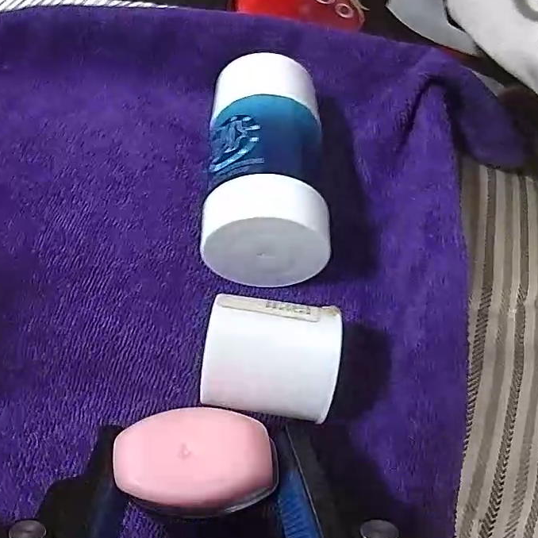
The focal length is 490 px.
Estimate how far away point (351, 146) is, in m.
0.166
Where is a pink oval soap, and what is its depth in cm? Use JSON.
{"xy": [190, 463], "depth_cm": 9.4}
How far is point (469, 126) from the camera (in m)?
0.161
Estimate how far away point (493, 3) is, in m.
0.102
